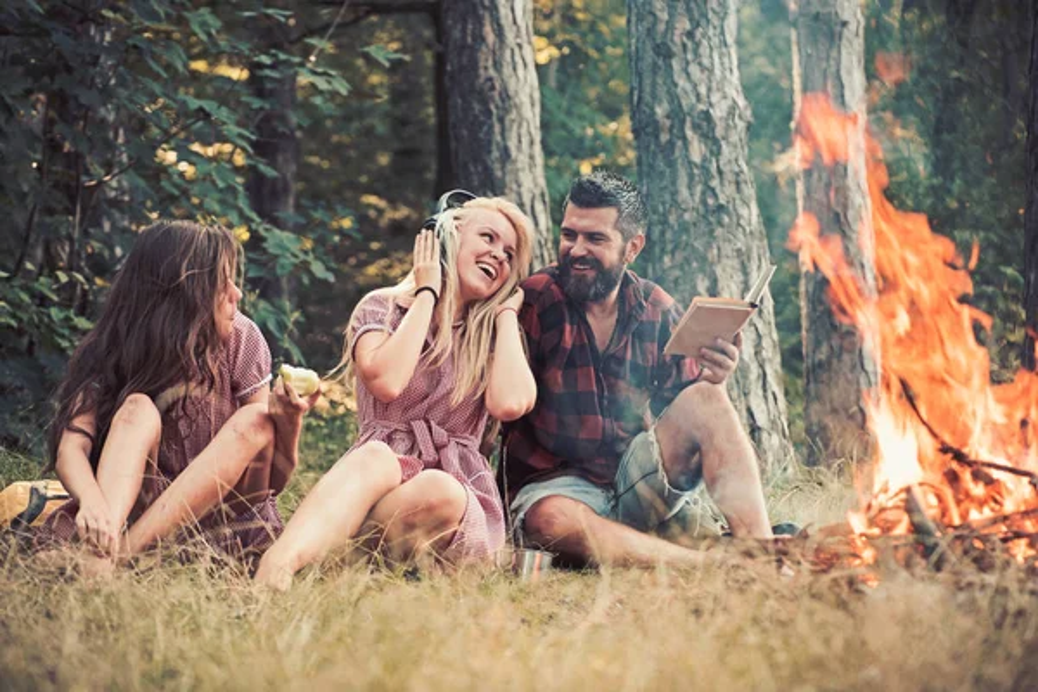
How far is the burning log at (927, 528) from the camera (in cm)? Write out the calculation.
Edge pixels: (906, 488), (942, 568)
Real size ≈ 24.5 cm
Apparent size = √((942 − 906)² + (568 − 488)²) = 88 px
Focal length ≈ 1320 px
Depth = focal length × real size ÷ apparent size = 1320 × 24.5 ÷ 88 = 367.5 cm
